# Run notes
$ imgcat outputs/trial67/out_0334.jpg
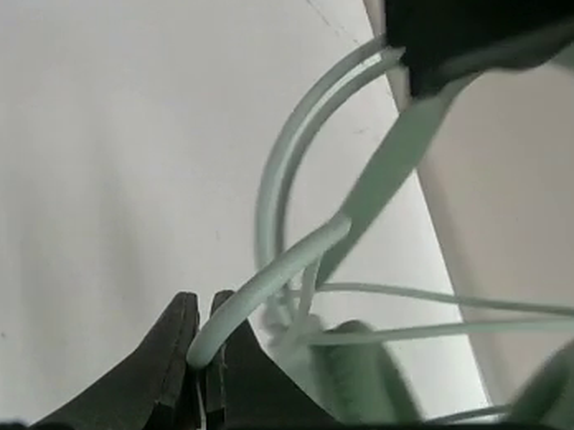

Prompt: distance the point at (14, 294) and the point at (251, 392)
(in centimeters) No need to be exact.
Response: 48

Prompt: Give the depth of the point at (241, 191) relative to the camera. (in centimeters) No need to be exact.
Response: 65

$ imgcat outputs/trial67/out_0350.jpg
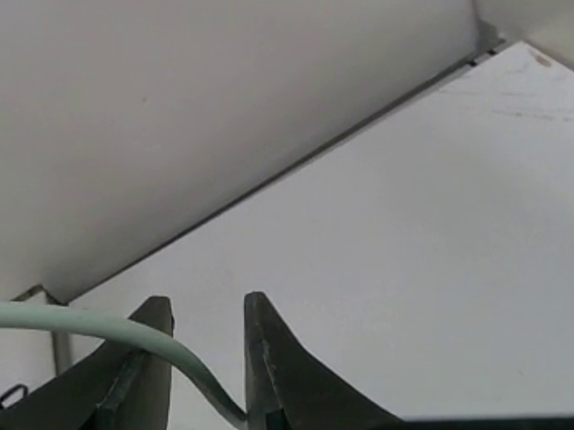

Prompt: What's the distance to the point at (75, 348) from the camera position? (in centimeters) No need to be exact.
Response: 80

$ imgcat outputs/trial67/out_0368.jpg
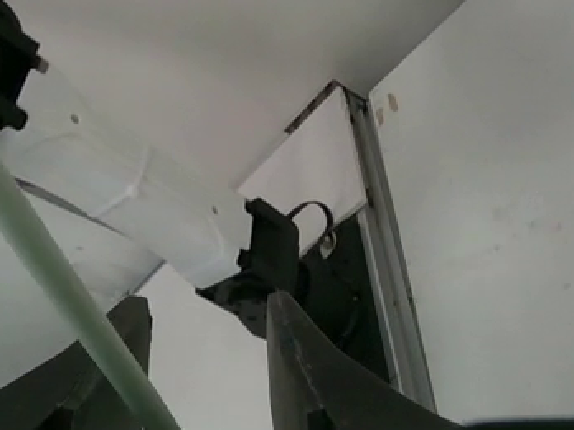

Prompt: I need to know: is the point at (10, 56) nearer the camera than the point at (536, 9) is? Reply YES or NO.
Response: YES

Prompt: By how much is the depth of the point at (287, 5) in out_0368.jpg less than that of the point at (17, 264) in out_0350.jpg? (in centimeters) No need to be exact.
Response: 18

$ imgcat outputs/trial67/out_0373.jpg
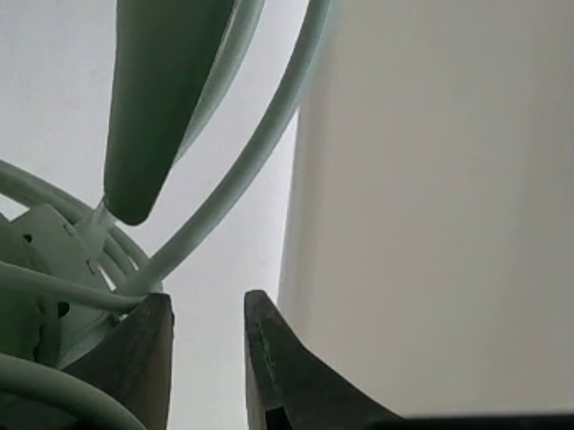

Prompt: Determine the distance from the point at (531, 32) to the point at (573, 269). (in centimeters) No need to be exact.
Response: 19

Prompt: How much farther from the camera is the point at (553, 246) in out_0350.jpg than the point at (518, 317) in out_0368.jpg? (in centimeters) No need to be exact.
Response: 20

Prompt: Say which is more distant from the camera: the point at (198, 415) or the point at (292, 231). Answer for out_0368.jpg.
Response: point at (198, 415)

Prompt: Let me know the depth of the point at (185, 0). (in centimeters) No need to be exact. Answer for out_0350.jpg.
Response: 77

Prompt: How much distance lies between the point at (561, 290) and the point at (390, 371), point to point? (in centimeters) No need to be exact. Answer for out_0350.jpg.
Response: 17

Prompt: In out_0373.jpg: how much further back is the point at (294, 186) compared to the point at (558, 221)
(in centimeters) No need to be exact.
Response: 15

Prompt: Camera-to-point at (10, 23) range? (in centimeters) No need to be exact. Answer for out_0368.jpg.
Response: 38

